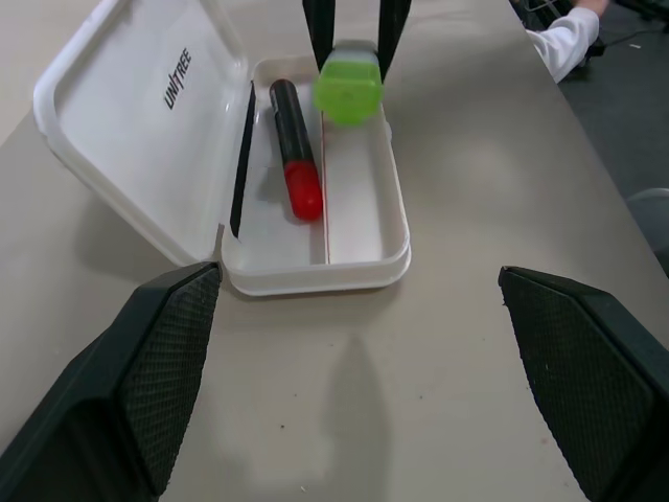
- For a two-finger grasp, how wide is the red marker? Reply in plain English.
- Something like 1.6 cm.
- How far is the red marker from me, looking through this camera? Reply in plain English.
- 22.6 cm or so.
